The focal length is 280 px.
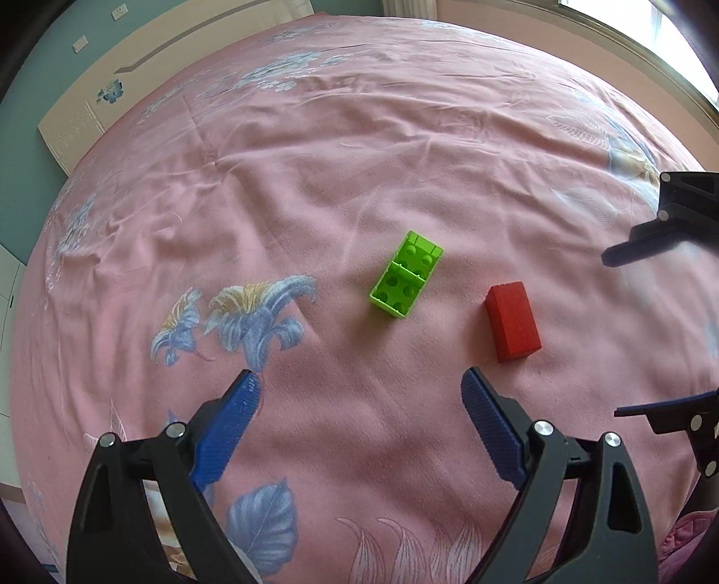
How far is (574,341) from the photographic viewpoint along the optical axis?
0.433ft

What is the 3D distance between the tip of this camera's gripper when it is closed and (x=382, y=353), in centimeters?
2.0

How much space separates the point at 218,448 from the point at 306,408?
6.9 cm

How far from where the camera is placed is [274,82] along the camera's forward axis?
361 mm

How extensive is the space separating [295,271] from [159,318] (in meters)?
0.124

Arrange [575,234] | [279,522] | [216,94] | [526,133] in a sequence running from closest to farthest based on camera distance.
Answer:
[279,522], [575,234], [526,133], [216,94]

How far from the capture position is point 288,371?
147 mm

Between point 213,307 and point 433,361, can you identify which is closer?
point 433,361

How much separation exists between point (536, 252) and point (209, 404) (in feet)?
0.668

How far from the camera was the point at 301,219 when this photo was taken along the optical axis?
19.5cm

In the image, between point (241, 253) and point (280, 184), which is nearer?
point (241, 253)

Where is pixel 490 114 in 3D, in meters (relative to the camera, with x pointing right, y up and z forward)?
(0.141, 0.203, 0.230)

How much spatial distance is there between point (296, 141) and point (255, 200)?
0.299 ft

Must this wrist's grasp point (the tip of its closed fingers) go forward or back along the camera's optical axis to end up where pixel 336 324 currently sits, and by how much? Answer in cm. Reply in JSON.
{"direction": "forward", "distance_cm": 2.3}

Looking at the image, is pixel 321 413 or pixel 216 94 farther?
pixel 216 94

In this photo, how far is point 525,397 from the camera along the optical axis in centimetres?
12.5

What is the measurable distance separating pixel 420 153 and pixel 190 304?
0.223m

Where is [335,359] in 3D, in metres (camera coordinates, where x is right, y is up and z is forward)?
(-0.015, -0.033, 0.147)

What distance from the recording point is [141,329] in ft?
0.572

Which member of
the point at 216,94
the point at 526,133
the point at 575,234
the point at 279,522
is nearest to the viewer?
the point at 279,522

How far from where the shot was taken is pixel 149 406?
14.6cm

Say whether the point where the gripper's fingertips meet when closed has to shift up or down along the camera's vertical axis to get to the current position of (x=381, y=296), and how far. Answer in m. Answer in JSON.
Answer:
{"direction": "up", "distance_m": 0.036}

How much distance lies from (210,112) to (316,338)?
1.644 feet

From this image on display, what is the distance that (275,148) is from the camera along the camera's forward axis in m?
0.254

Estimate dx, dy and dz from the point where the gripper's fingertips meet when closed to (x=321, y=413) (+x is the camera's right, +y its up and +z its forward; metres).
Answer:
(-0.022, -0.026, 0.006)

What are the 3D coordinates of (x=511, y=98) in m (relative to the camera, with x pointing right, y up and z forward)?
(0.197, 0.265, 0.252)

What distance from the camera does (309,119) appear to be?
268 mm
